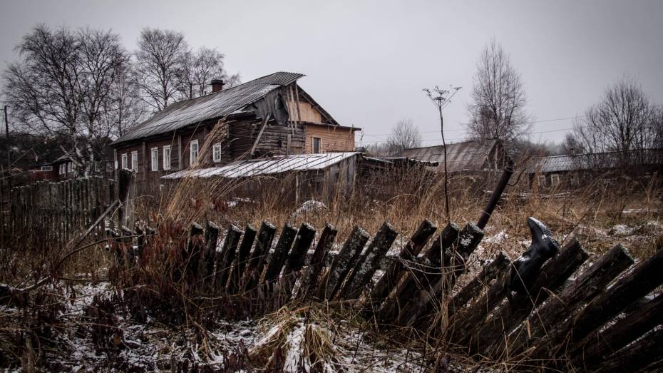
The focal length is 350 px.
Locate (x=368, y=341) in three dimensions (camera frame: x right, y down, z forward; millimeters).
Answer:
(209, 882, 1969)

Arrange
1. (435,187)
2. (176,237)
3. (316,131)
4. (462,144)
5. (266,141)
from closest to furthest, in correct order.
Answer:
(176,237) → (435,187) → (266,141) → (316,131) → (462,144)

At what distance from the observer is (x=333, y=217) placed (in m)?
3.90

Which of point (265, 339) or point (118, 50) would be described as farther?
point (118, 50)

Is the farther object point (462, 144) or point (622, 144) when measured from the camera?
point (462, 144)

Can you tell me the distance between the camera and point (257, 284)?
2326 millimetres

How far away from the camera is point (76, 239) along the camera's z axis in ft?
11.9

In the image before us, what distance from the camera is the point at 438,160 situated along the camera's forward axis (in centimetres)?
2920

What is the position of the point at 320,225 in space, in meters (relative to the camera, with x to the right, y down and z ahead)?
(-0.12, 0.43, 3.90)

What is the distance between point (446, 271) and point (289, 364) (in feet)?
3.00

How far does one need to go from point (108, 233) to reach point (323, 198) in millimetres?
2656

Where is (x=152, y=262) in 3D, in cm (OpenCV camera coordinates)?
(-117, 50, 226)

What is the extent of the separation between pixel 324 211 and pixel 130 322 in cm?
260

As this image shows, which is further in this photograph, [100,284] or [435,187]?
[435,187]

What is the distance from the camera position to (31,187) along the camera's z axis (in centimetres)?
493

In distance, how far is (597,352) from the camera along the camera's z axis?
1459 millimetres

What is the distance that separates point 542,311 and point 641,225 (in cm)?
351

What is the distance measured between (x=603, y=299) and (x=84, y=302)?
2917 millimetres

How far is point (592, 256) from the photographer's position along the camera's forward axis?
311 cm

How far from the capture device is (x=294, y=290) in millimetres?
2363

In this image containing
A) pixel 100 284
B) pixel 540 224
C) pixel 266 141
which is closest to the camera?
pixel 540 224

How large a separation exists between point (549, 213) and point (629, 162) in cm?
1321

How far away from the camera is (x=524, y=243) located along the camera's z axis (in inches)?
138
